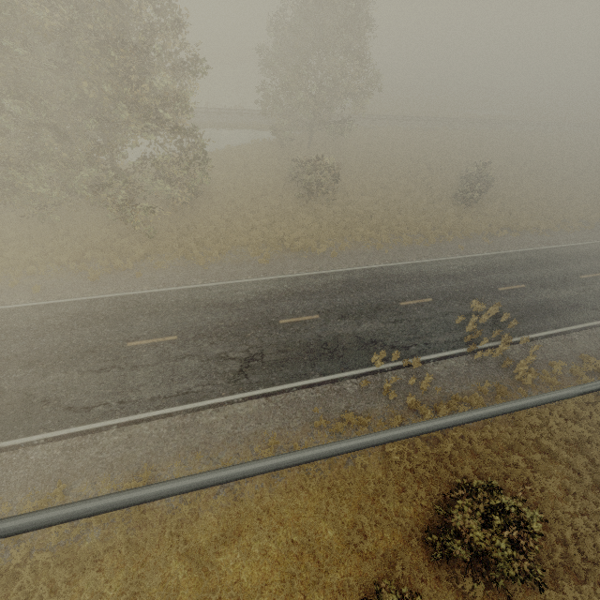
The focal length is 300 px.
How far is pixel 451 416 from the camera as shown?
201 cm

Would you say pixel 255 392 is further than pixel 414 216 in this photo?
No

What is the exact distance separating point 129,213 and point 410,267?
1791 cm

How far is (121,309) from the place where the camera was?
1569cm

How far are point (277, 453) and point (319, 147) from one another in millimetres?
31855

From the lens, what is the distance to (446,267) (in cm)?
2097

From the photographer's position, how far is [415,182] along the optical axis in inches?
1148

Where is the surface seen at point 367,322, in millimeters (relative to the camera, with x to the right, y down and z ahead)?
(3781, 1278, 16688)

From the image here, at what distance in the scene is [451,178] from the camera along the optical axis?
31688 millimetres

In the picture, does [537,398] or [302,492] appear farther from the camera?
[302,492]

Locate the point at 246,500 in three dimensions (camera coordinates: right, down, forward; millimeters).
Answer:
(-1953, 7250, 10867)

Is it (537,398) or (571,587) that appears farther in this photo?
(571,587)

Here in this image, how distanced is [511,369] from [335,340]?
9456 millimetres

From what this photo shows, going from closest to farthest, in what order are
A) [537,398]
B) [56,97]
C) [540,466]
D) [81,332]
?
[537,398], [540,466], [81,332], [56,97]

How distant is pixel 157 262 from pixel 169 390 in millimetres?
8812

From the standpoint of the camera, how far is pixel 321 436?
12.5 metres

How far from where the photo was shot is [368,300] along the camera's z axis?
58.7 feet

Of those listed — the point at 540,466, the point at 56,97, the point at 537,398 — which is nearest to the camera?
the point at 537,398

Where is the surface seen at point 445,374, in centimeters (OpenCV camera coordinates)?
(740, 378, 1523)
